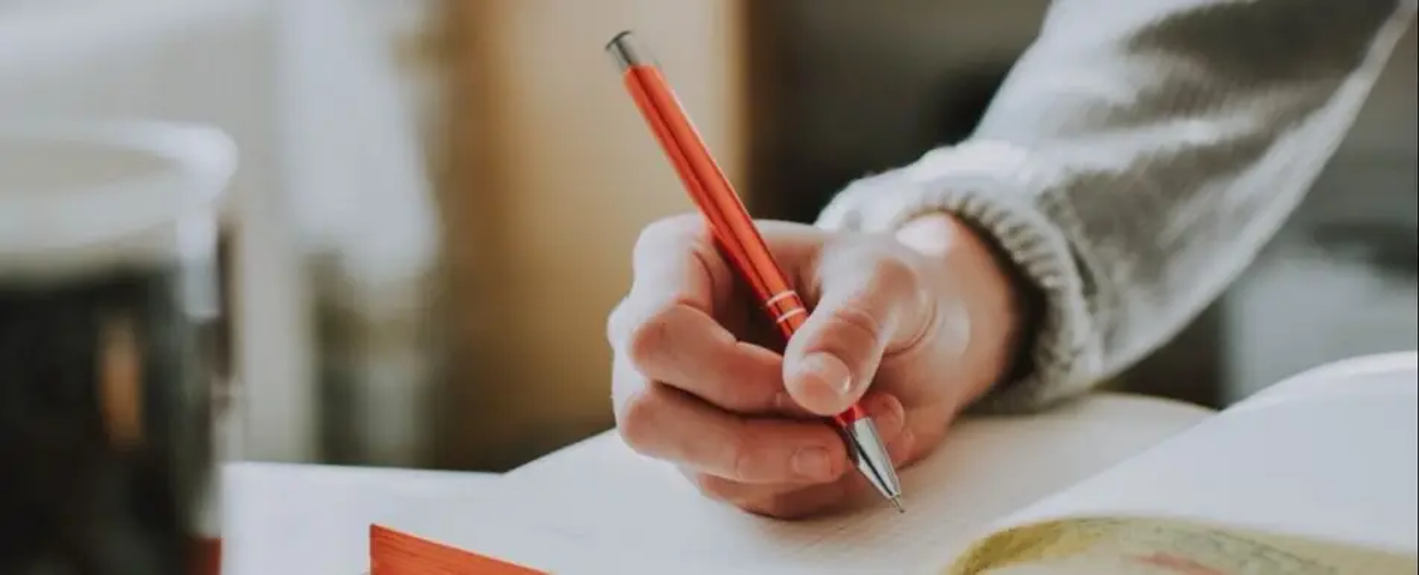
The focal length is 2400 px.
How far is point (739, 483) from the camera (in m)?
0.57
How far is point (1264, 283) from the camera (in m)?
0.66
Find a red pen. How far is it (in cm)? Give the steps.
Pixel: (740, 238)
Edge pixels: (619, 36), (897, 507)
Apparent span = sqrt((897 - 619)**2 + (507 - 36)**2) = 547 px
Real span ~ 13.3 cm
Depth = focal length * real span / apparent span = 2400 * 13.3 / 547 = 58.4 cm
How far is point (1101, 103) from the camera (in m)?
0.68
